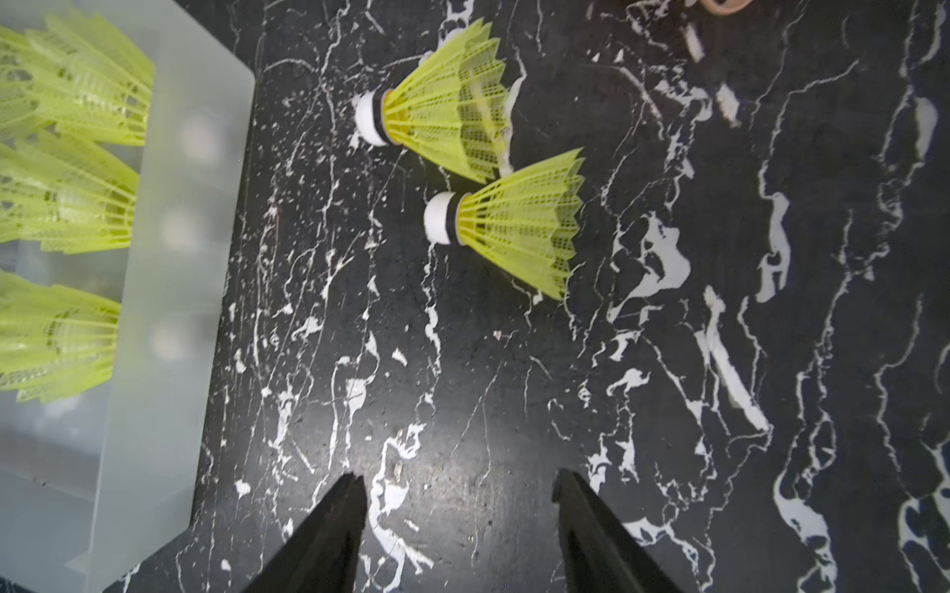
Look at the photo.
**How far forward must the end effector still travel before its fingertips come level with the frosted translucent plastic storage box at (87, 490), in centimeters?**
8.8 centimetres

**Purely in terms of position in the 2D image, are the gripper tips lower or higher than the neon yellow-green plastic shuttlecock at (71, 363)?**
lower

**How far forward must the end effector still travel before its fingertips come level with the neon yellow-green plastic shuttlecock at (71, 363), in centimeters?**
8.8 centimetres

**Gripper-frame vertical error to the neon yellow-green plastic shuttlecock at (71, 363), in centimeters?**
down: 2.5 centimetres

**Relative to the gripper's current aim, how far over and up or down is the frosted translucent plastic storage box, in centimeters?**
left: 26.4 centimetres / down: 12.8 centimetres

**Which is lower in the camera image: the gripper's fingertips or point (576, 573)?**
point (576, 573)

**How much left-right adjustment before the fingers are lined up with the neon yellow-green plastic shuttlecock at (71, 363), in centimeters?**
left: 22.2 centimetres

